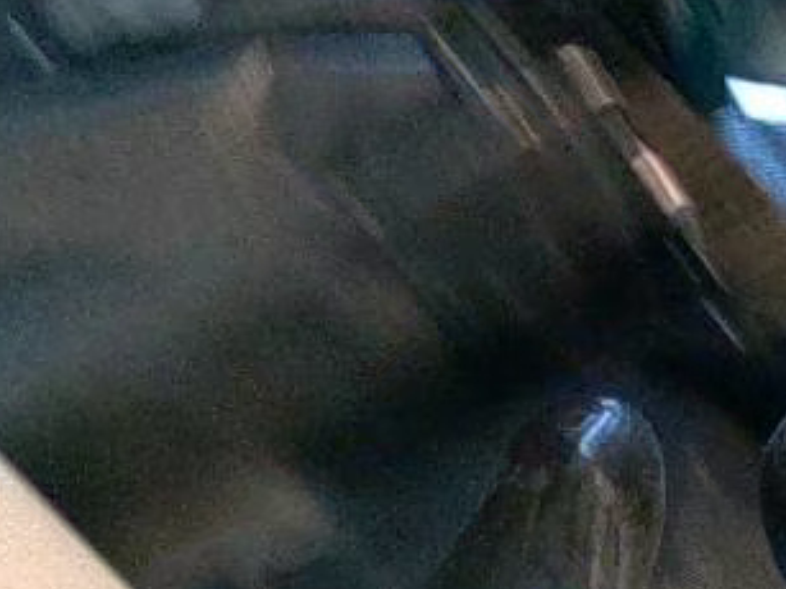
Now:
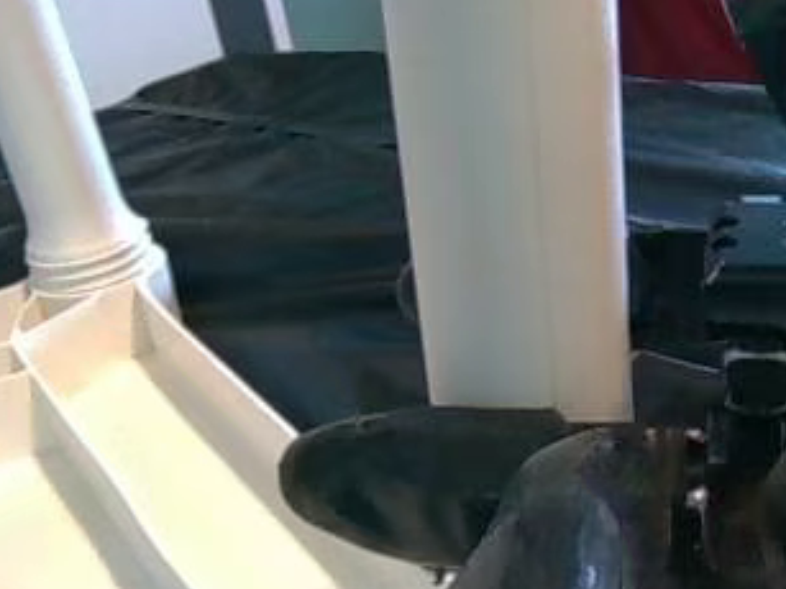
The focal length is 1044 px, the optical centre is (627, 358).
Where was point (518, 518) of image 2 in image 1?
on the gripper
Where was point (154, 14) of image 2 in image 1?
out of view
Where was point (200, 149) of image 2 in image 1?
out of view
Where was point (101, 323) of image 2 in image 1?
out of view
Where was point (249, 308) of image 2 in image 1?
out of view
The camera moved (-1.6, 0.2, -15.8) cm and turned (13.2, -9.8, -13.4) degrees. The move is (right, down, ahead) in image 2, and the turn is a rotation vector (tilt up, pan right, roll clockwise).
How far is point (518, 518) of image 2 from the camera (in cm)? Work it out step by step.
Match in image 1: it moves with the camera, so can't triangulate
Depth ≈ 7.6 cm
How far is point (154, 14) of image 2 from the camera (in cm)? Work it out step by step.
Match in image 1: out of view, so can't triangulate
Depth ≈ 80.2 cm
